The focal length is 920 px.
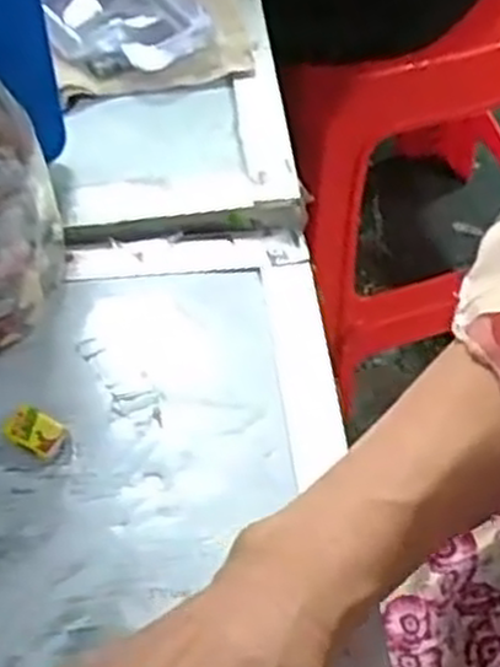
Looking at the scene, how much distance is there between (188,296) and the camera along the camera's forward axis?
455 mm

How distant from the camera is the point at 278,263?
46.9cm

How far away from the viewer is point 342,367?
3.467 feet

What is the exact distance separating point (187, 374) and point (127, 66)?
0.20 meters

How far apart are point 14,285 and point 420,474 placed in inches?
7.89

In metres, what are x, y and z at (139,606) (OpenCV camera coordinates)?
(-0.044, 0.108, 0.358)

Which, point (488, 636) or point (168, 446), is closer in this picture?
point (488, 636)

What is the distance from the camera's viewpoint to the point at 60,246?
0.46 meters

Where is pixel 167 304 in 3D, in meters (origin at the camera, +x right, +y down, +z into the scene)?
(-0.040, -0.014, 0.452)

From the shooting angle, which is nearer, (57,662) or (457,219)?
(57,662)

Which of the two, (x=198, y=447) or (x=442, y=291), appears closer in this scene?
(x=198, y=447)

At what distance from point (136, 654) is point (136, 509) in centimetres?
9.9

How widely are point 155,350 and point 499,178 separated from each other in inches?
41.85

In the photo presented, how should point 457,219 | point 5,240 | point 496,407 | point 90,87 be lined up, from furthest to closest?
point 457,219
point 90,87
point 5,240
point 496,407

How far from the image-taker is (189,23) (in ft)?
1.74

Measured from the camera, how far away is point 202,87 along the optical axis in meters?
0.53

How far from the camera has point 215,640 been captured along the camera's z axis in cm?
28.3

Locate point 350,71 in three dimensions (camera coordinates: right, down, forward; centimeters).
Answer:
(8.5, -21.9, 79.7)

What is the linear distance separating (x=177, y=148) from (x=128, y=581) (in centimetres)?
26.0

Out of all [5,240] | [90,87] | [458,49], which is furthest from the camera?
[458,49]

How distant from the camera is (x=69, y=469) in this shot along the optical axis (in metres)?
0.39

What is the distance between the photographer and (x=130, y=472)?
1.284 ft

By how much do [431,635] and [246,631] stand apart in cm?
15.4
